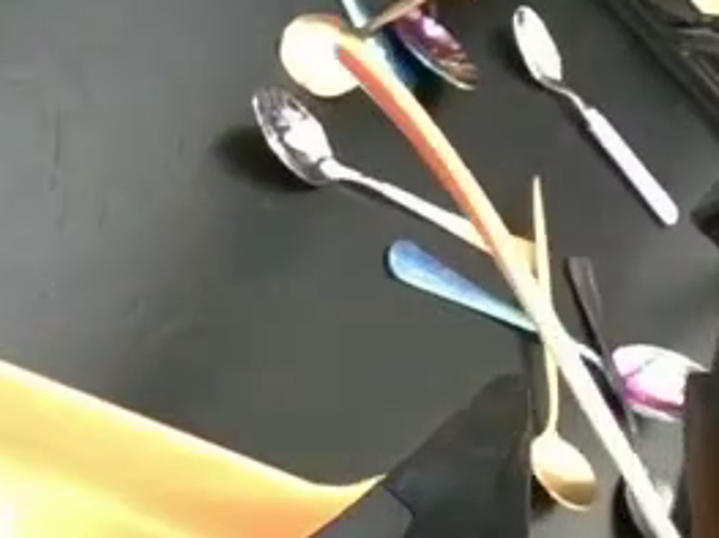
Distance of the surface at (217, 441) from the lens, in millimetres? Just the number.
333
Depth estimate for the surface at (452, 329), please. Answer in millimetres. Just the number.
413
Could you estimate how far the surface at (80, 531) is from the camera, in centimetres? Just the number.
29.4
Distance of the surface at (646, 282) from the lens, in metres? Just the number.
0.510
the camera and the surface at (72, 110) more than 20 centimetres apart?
yes
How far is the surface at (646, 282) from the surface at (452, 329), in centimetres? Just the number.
16.1
